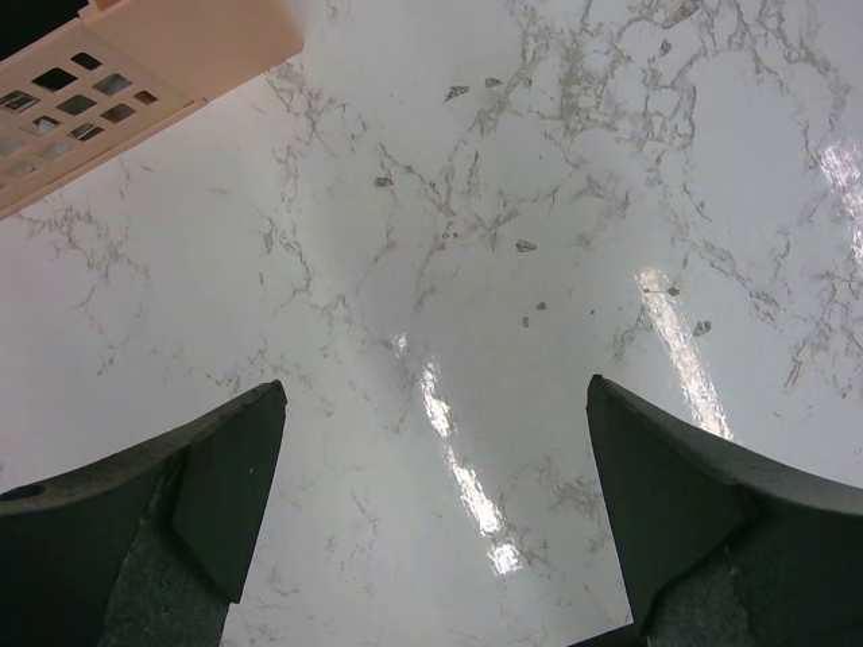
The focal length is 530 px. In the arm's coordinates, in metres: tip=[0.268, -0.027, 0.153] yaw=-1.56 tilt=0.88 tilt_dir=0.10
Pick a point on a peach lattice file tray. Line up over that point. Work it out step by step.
Peach lattice file tray: pixel (130, 66)
Where the gripper would land: (464, 357)
Error right in the image ~ -0.149 m
Error up in the image ~ 0.140 m
Image right, in the arm's axes = (cos(yaw), sin(yaw)) = (cos(-1.56), sin(-1.56)) = (0.011, -1.000)
Image up, in the arm's axes = (-sin(yaw), cos(yaw)) = (1.000, 0.011)
Move = error right * image right + error up * image up = -0.149 * (0.011, -1.000) + 0.140 * (1.000, 0.011) = (0.138, 0.151) m
Goal = tip + move = (0.268, -0.027) + (0.138, 0.151) = (0.406, 0.124) m
Length of the move = sqrt(0.138**2 + 0.151**2) = 0.205 m
Lined up already (within 0.02 m)? 0.205 >= 0.02, so no
